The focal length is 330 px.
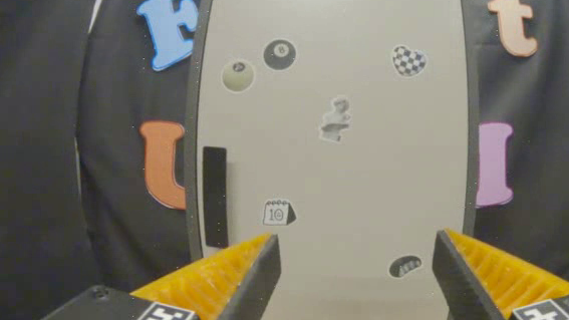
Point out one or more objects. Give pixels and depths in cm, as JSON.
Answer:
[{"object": "black vertical handle", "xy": [214, 197], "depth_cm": 40.7}, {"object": "tall pale shoe cabinet", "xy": [337, 145], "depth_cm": 40.8}]

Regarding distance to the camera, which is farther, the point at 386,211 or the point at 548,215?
the point at 548,215

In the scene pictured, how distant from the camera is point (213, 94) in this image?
16.67 inches

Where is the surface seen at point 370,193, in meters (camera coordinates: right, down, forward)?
(0.108, 0.050, 0.409)

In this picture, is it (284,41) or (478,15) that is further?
(478,15)

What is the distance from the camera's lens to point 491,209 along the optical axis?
0.925 m

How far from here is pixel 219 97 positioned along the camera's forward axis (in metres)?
0.422

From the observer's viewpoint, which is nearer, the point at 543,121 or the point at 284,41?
the point at 284,41

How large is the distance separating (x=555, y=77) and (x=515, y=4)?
0.358 meters

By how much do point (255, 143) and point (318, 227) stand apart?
0.483 feet

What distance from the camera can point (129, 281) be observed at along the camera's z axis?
3.327 ft

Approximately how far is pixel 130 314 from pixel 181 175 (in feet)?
3.002

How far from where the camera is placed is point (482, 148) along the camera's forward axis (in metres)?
0.918

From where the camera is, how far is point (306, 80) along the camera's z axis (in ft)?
1.336

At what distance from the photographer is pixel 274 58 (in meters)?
0.411

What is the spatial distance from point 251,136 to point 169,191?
2.121 feet

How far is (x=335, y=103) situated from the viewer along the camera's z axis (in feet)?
1.327

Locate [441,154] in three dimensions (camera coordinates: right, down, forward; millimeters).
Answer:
(201, -4, 392)
